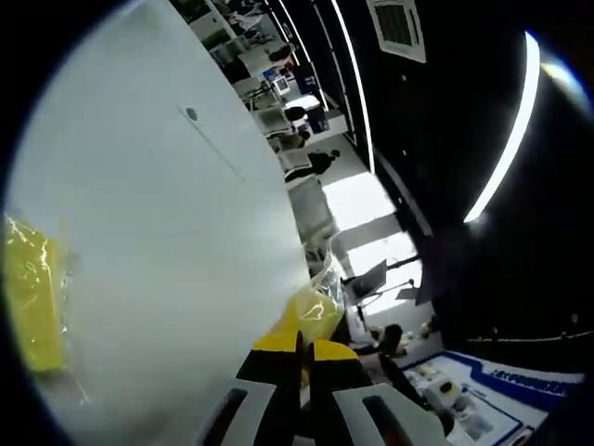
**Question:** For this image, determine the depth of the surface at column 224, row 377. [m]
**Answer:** ~0.189 meters.

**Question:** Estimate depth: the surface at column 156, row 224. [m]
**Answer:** ~0.182 meters.

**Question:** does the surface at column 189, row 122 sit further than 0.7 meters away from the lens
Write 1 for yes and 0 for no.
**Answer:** 0

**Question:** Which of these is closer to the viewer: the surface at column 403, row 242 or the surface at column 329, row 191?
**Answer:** The surface at column 403, row 242.

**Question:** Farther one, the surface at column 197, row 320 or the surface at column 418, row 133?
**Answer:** The surface at column 418, row 133.

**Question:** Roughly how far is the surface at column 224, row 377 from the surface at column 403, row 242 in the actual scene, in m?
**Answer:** ~4.704 meters.

